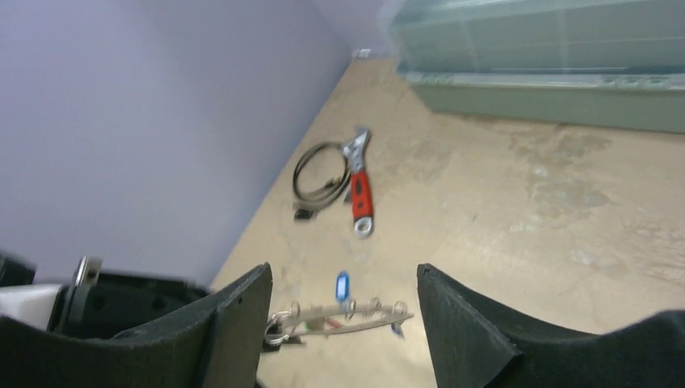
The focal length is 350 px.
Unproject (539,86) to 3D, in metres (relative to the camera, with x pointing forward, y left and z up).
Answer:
(0.425, -0.232, 0.137)

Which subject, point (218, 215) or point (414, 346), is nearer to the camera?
point (414, 346)

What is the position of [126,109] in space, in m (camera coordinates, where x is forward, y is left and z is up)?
(0.606, 0.389, 0.156)

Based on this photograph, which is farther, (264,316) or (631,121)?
(631,121)

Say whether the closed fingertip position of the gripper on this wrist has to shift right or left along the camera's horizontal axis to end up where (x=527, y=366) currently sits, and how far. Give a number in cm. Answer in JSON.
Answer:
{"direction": "right", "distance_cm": 3.1}

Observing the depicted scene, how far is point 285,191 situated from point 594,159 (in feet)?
1.85

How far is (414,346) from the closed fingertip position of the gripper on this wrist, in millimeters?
362

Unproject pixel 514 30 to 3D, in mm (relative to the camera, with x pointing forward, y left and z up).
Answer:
(401, -190, 194)

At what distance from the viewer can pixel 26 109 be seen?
51.7 cm

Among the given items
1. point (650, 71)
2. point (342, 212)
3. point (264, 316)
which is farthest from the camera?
point (342, 212)

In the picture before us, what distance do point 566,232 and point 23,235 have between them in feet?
2.58

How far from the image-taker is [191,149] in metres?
0.70

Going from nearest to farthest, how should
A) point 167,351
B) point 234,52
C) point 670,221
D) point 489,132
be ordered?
point 167,351, point 670,221, point 489,132, point 234,52

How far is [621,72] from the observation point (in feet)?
1.21

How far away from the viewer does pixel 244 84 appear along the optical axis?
29.41 inches

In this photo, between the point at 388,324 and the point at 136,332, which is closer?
the point at 136,332

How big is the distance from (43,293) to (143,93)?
0.52m

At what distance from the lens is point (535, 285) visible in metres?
0.41

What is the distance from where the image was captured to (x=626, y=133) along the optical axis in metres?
0.45

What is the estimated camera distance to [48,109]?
0.54 meters

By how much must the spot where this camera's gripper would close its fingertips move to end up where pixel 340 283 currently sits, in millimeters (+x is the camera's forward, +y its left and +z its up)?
(416, 12, -110)

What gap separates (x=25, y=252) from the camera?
0.55 m

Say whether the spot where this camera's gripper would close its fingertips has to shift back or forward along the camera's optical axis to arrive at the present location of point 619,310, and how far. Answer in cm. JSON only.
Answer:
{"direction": "forward", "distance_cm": 21.3}

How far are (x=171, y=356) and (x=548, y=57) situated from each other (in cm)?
47.2

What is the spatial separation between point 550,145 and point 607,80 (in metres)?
0.13

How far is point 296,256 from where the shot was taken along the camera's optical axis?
658 mm

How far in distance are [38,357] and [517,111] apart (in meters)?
0.58
